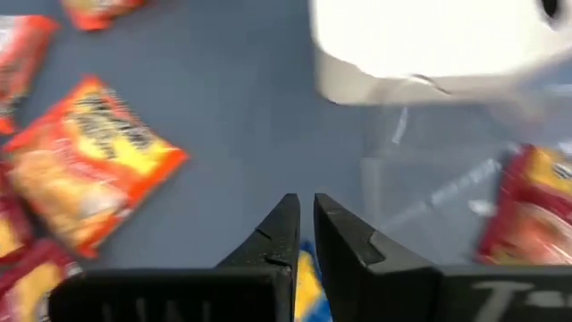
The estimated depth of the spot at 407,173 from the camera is 0.258 m.
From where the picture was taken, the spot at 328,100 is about 0.282 m away.
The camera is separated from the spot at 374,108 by 0.278 m.
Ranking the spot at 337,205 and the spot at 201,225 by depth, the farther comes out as the spot at 201,225.
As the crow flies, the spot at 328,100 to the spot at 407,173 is 0.099 m.
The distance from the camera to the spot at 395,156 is 0.264 m.
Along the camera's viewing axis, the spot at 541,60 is 0.240 m out.
